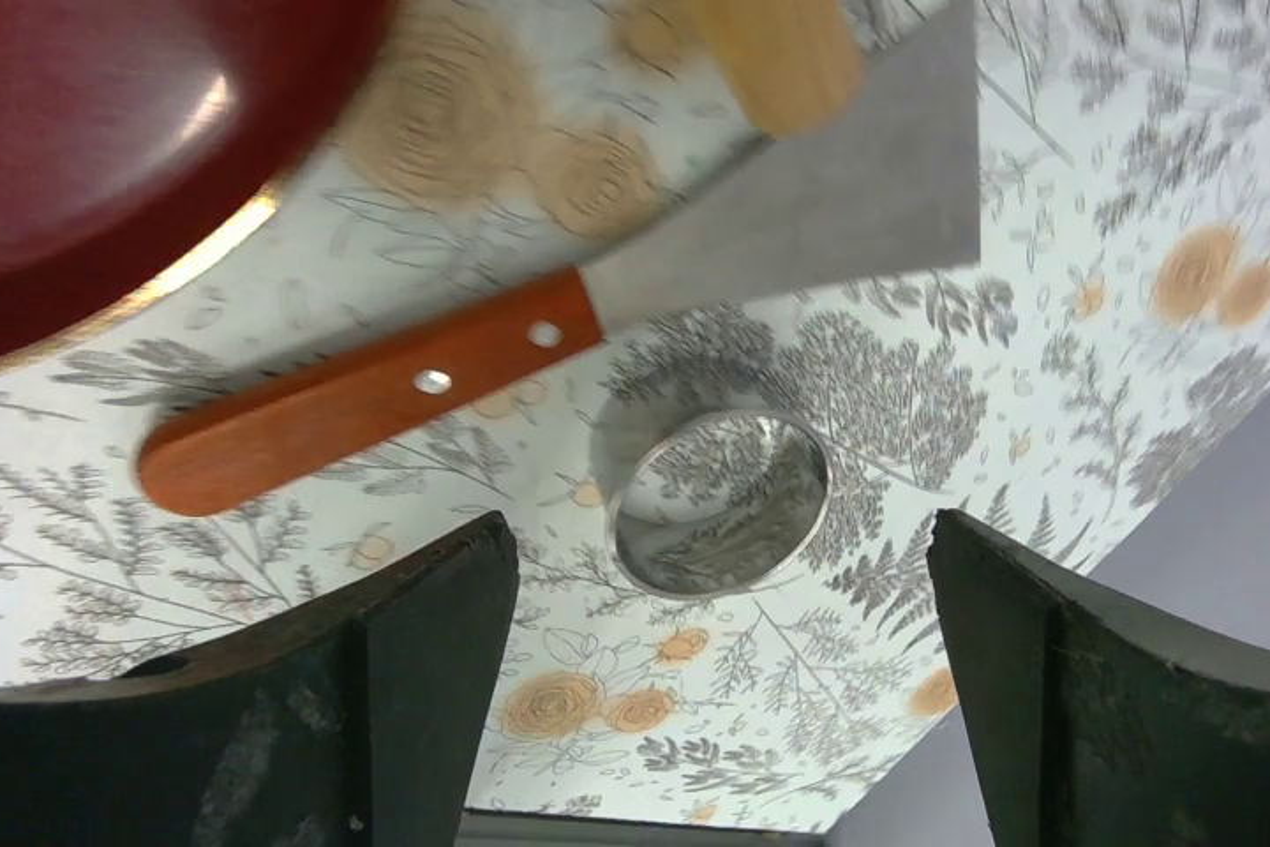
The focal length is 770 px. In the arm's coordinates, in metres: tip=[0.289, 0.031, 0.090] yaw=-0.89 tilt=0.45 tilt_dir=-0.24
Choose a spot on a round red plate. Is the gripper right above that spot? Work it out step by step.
Round red plate: pixel (156, 101)
Where the gripper would land: (617, 337)
Gap right in the image ≈ -0.088 m
Gap up in the image ≈ 0.070 m
Image right, in the arm's axes = (cos(yaw), sin(yaw)) = (cos(-0.89), sin(-0.89)) = (0.629, -0.777)
Image up, in the arm's axes = (-sin(yaw), cos(yaw)) = (0.777, 0.629)
Move = gap right · image right + gap up · image up = -0.088 · (0.629, -0.777) + 0.070 · (0.777, 0.629) = (-0.001, 0.112) m
Goal = tip + move = (0.289, 0.031) + (-0.001, 0.112) = (0.288, 0.143) m
Distance to move = √((-0.001)² + 0.112²) = 0.112 m
Lined up (within 0.02 m)? 0.112 ≥ 0.02, so no
